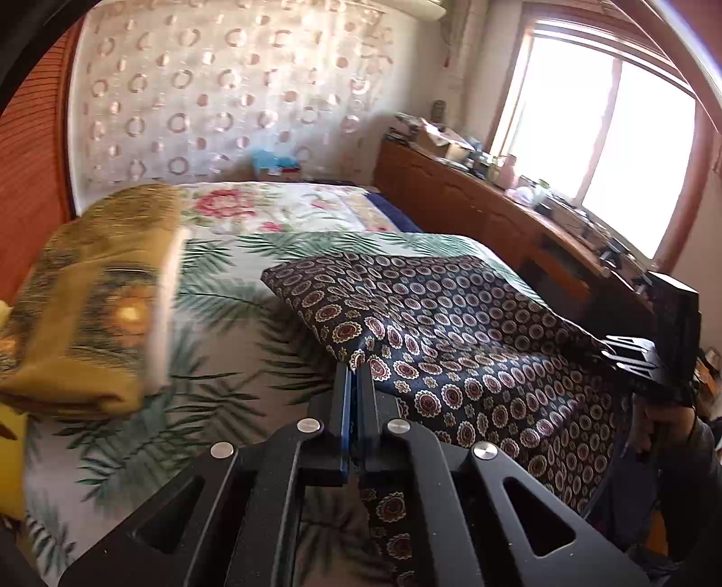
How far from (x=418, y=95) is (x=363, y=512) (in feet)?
8.122

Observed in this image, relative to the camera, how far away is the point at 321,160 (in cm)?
184.9

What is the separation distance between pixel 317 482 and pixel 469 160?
1.953 meters

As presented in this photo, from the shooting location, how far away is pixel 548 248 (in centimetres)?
105.3

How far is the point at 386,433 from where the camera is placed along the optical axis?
0.233 feet

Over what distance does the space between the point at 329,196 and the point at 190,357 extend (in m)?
1.200

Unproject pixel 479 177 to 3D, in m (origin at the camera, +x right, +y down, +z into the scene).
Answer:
(0.768, -0.773, 1.459)

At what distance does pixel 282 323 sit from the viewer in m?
0.237

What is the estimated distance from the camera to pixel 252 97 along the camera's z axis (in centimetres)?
135.2

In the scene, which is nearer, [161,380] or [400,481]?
[400,481]

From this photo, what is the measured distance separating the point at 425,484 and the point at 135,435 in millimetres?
183

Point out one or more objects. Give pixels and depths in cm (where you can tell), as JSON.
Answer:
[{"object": "bed cover", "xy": [216, 316], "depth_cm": 22.3}, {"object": "yellow-gold pillow", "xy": [94, 289]}, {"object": "wooden sideboard", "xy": [478, 212], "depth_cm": 135.7}]

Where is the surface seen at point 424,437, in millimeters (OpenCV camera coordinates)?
(19, 36, 68)

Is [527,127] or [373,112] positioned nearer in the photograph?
[527,127]

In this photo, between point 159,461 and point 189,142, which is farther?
point 189,142

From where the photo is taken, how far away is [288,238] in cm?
34.6

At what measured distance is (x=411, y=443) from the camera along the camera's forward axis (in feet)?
0.214

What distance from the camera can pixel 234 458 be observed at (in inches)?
2.32
